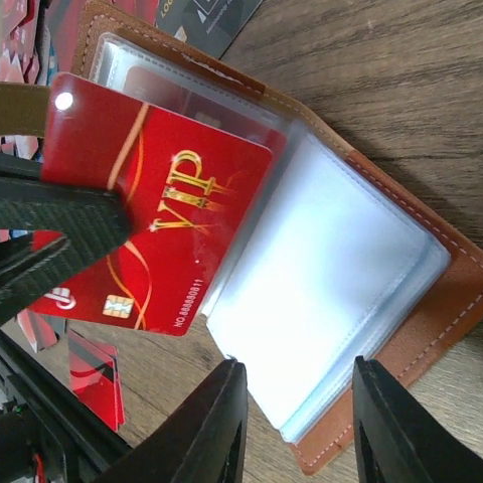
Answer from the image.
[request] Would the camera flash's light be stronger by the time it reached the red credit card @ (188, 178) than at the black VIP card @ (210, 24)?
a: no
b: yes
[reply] b: yes
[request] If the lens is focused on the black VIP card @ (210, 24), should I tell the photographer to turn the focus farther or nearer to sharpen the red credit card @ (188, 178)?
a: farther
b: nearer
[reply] b: nearer
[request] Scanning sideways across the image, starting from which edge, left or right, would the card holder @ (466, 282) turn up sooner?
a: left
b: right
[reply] b: right
